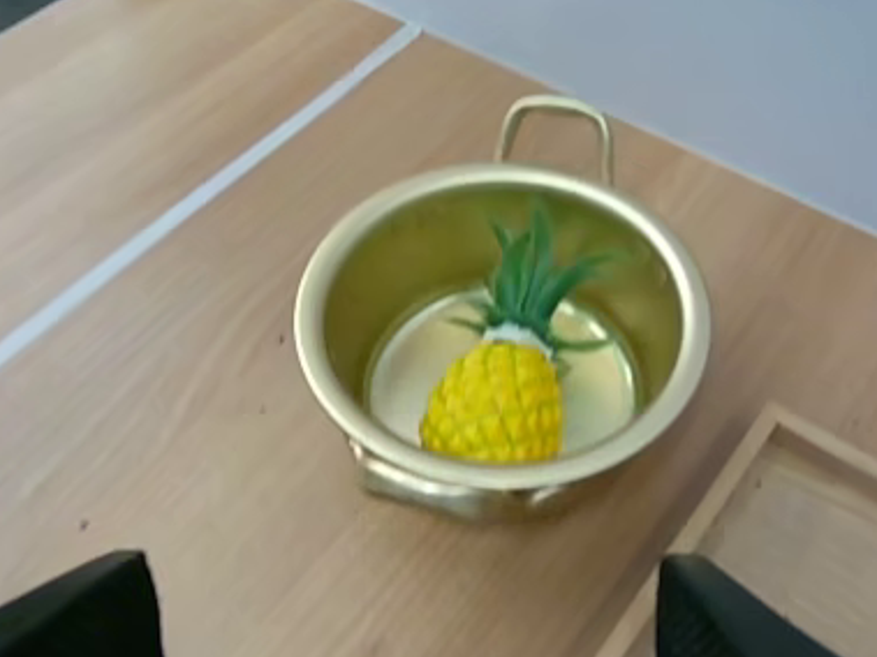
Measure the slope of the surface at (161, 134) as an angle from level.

about 0 degrees

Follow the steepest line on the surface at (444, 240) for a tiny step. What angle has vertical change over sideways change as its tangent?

about 77 degrees

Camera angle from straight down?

about 38 degrees

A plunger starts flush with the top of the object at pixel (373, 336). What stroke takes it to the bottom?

about 2.7 inches

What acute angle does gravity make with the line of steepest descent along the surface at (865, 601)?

about 90 degrees

